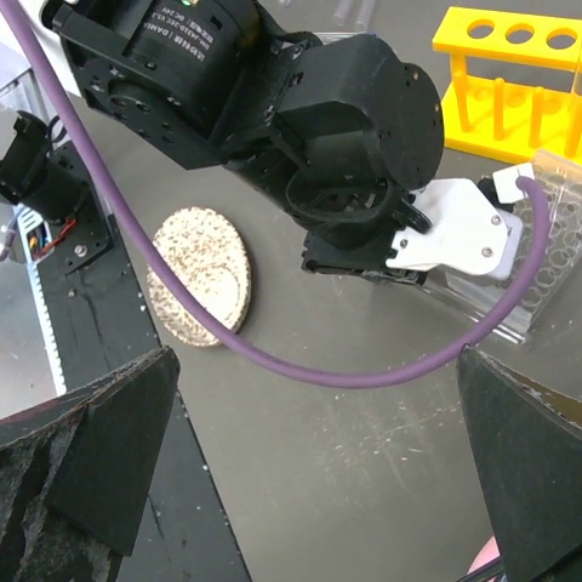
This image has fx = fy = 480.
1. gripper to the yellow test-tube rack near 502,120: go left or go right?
right
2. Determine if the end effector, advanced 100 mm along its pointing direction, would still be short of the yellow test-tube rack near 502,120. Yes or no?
yes
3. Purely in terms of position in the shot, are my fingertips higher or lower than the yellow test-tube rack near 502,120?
lower
